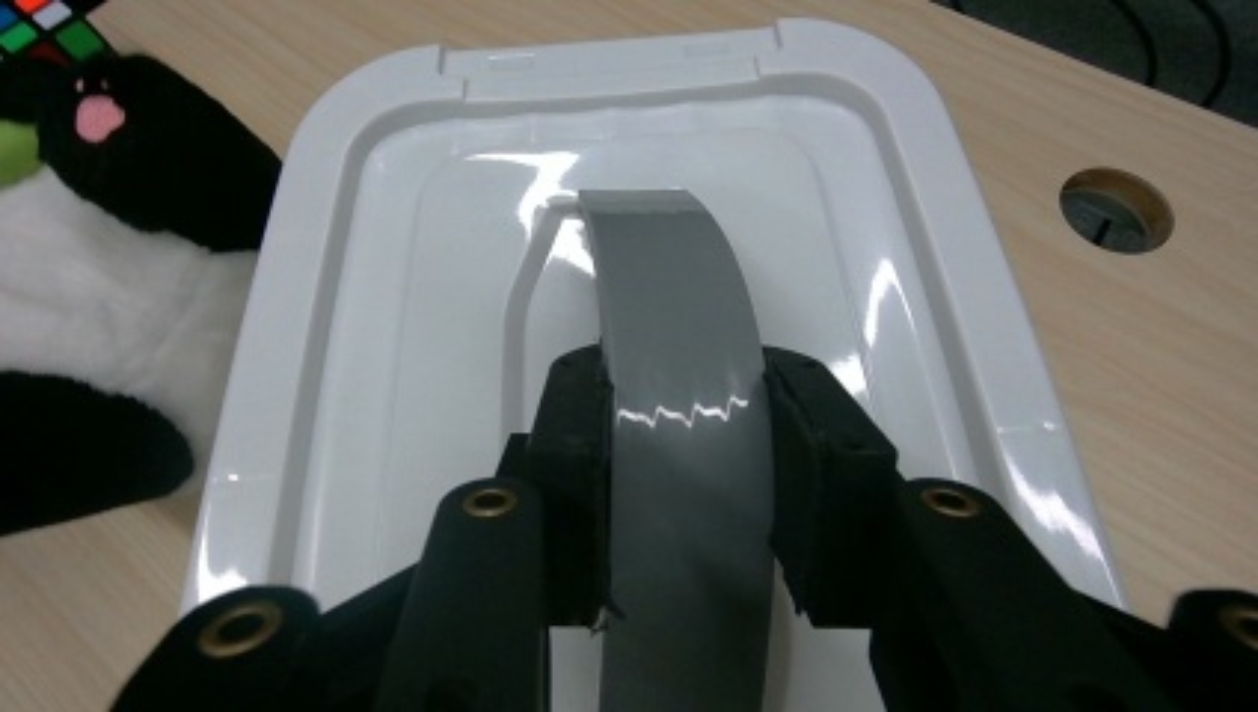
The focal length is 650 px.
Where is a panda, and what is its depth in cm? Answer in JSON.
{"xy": [137, 170], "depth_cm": 17.9}
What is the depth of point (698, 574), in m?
0.087
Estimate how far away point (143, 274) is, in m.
0.201
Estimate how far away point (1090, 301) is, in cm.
28.2
